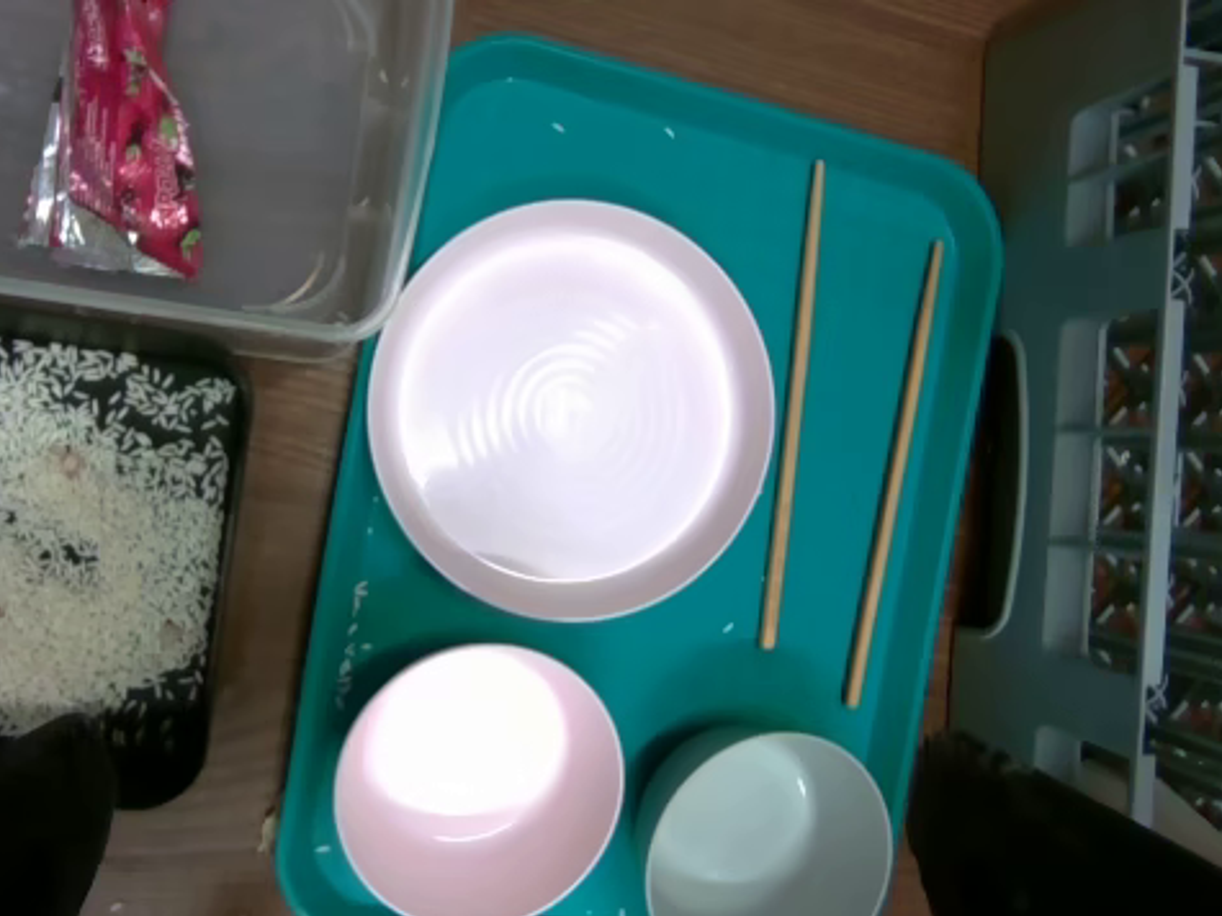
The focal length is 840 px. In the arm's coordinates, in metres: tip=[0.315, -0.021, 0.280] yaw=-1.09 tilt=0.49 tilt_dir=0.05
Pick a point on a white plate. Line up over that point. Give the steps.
White plate: at (572, 384)
Going straight down, the gripper lands at: (373, 531)
Error right in the picture ≈ 0.089 m
Error up in the picture ≈ 0.067 m
Picture right, in the arm's axes = (cos(yaw), sin(yaw)) = (cos(-1.09), sin(-1.09)) = (0.462, -0.887)
Picture up, in the arm's axes = (-sin(yaw), cos(yaw)) = (0.887, 0.462)
Move = error right · picture right + error up · picture up = 0.089 · (0.462, -0.887) + 0.067 · (0.887, 0.462) = (0.101, -0.048) m
Goal = tip + move = (0.315, -0.021) + (0.101, -0.048) = (0.416, -0.069) m
Distance to move = √(0.101² + (-0.048)²) = 0.112 m
Lined up already (within 0.02 m)? 0.112 ≥ 0.02, so no
